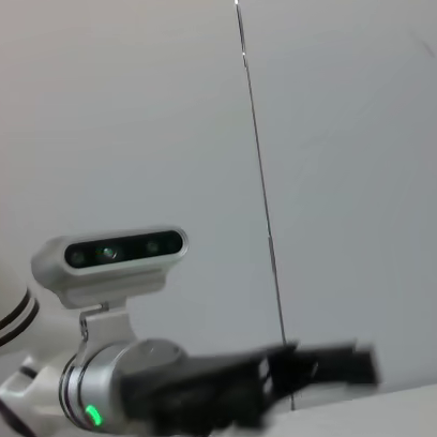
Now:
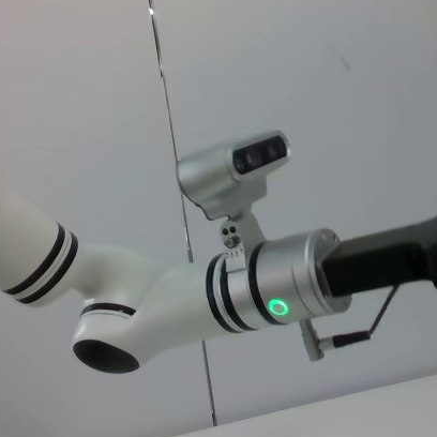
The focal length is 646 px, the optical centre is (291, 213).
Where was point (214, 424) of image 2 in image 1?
[295, 410]
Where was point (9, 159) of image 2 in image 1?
[102, 149]
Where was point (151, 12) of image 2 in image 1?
[236, 2]
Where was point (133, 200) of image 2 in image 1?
[217, 189]
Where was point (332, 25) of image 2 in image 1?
[415, 12]
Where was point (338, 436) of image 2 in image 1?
[421, 427]
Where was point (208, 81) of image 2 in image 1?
[290, 72]
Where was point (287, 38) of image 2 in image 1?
[369, 26]
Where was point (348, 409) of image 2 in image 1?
[430, 401]
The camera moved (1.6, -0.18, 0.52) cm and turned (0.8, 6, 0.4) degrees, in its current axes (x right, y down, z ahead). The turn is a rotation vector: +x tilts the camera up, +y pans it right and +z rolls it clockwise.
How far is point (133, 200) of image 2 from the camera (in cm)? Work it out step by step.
Match in image 1: (217, 189)
Lens distortion: small
Corrected for the turn = (217, 189) rotated by (-0.8, -6, -0.4) degrees = (147, 198)
Parallax in x = 147 - 133 = 14 px
Pixels from centre = 147 - 291 = -144 px
Depth = (focal length * move right - pixels from centre * move ahead) / parallax = (646 * 1.6 - (-144) * 0.52) / 14 = (1033.6 - (-74.88)) / 14 = 1108.48 / 14 = 79.2 cm
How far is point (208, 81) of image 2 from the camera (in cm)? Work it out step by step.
Match in image 1: (290, 72)
Lens distortion: small
Corrected for the turn = (290, 72) rotated by (-0.8, -6, -0.4) degrees = (221, 81)
Parallax in x = 221 - 208 = 13 px
Pixels from centre = 221 - 291 = -70 px
Depth = (focal length * move right - pixels from centre * move ahead) / parallax = (646 * 1.6 - (-70) * 0.52) / 13 = (1033.6 - (-36.4)) / 13 = 1070 / 13 = 82.3 cm
